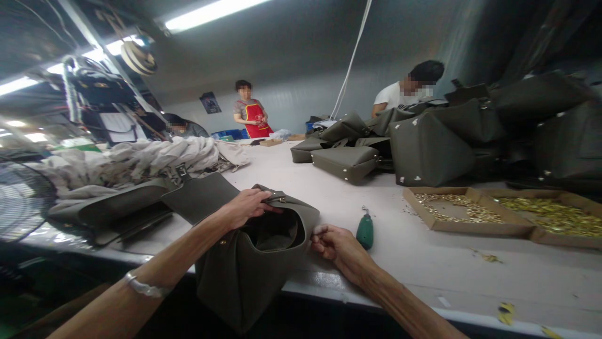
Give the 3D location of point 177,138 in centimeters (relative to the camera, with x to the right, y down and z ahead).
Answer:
(-54.9, -19.4, 70.2)

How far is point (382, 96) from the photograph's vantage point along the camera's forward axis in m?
1.388

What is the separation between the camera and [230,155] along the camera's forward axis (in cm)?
85.9

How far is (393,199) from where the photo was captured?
43.3 cm

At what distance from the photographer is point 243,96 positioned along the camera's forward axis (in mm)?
2000

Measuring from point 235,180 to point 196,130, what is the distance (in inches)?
77.17

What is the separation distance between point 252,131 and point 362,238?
2043 millimetres

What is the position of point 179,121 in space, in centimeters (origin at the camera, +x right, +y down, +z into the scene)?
(-142.4, -80.5, 185.9)

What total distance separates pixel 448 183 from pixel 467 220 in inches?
5.52

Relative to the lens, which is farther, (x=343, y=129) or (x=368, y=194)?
(x=343, y=129)

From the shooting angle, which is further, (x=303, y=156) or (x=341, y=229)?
(x=303, y=156)

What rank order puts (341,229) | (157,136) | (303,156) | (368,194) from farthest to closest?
(157,136), (303,156), (368,194), (341,229)

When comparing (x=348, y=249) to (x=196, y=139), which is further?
(x=196, y=139)

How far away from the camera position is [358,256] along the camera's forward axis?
22.7 centimetres

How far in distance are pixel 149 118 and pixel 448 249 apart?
153.3 centimetres

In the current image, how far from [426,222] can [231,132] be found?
15.501 feet

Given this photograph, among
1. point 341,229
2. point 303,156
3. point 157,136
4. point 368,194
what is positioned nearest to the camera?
point 341,229

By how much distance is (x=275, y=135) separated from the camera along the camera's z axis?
1.475 metres

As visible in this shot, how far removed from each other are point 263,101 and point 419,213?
14.327 feet

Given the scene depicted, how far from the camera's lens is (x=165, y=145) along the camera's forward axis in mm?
677

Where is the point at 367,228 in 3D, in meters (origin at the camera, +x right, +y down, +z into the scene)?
(0.160, 0.168, 0.323)

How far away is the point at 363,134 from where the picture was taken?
2.502ft

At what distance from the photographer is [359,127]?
2.386 ft
